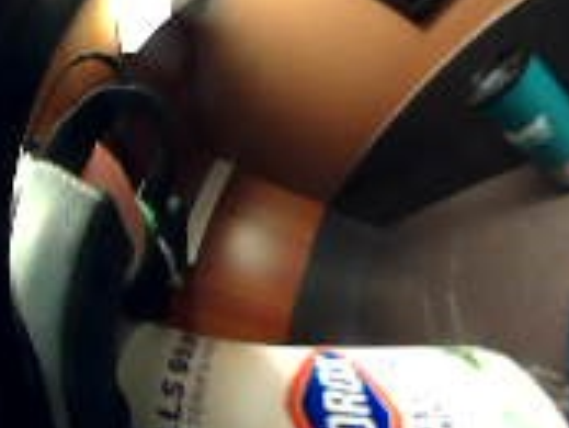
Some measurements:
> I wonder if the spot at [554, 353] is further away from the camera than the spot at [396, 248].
No
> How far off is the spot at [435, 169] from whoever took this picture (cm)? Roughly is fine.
Looks like 42 cm.
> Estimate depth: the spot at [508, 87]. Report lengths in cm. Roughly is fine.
It's about 17 cm away.
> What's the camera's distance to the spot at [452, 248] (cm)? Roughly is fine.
Roughly 39 cm.
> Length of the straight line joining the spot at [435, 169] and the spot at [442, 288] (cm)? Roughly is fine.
My estimate is 21 cm.
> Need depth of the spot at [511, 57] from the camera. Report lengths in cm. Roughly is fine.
I'd say 18 cm.
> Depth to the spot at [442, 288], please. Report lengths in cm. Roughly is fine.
Close to 38 cm.
